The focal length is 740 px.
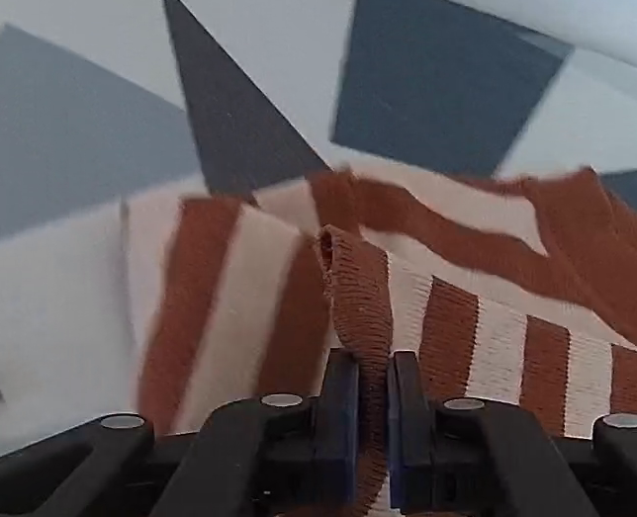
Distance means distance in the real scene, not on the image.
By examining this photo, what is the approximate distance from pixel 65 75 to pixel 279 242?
0.117 metres

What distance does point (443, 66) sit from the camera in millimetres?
302

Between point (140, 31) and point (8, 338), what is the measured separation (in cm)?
13.7

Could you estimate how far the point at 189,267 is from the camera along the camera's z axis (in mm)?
189

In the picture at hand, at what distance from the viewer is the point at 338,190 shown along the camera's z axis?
229 millimetres

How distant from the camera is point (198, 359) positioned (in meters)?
0.177

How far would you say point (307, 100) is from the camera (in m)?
0.271

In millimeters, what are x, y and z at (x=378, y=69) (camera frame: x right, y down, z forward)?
(24, -76, 291)

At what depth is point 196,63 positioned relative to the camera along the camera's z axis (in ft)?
0.882

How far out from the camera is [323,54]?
0.947ft

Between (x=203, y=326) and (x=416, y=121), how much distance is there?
13.7 centimetres

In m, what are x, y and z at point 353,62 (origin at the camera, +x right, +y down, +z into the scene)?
(0.014, -0.078, 0.289)

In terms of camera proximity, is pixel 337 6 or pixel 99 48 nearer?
pixel 99 48

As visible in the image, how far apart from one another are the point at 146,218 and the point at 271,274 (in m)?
0.041

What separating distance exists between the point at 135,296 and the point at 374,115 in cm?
12.3

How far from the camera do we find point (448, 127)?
28.0 centimetres

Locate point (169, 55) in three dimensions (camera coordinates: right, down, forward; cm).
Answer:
(-5.7, -7.6, 26.8)

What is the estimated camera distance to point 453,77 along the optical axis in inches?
11.75

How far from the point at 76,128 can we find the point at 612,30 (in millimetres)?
258
